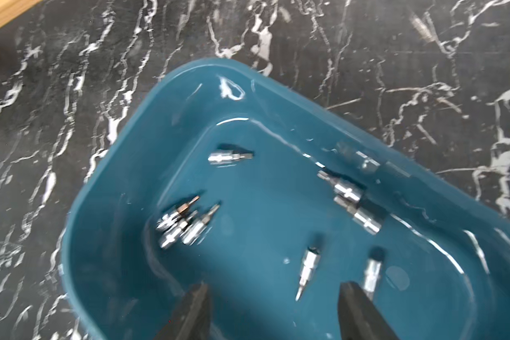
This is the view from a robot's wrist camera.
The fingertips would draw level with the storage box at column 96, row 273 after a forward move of 5.8 cm.
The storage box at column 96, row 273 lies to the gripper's left.
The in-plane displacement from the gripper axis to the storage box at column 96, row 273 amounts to 11.5 cm to the left and 6.3 cm down.
